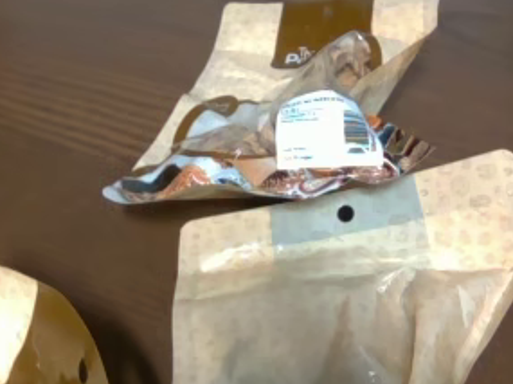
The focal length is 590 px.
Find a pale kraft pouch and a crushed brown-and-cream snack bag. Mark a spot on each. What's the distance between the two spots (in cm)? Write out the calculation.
Pale kraft pouch: pixel (337, 314), depth ≈ 20.8 cm
Crushed brown-and-cream snack bag: pixel (2, 323), depth ≈ 20.6 cm
Offset in the image plane ≈ 11.9 cm
Depth offset = 20.8 - 20.6 = 0.2 cm
Distance = sqrt(offset in the image plane^2 + depth offset^2) = sqrt(11.9^2 + 0.2^2) = 11.9 cm
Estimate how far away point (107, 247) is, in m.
0.279
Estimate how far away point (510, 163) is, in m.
0.227
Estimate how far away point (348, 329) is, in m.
0.201
